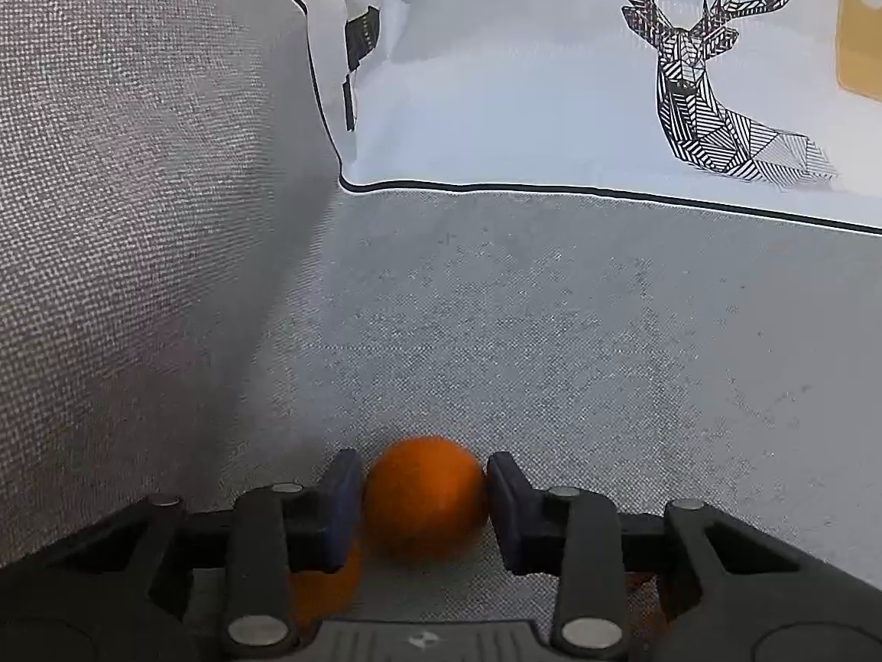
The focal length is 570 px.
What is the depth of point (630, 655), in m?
0.056
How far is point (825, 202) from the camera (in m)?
0.267
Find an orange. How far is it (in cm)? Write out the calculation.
Pixel: (426, 491)
Opposite edges: (420, 436), (428, 561)
Apparent size = sqrt((428 - 420)**2 + (561 - 436)**2) = 125 px
Real size ~ 3.3 cm
Distance = focal length * real size / apparent size = 570 * 3.3 / 125 = 15.0 cm
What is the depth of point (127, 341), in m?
0.106
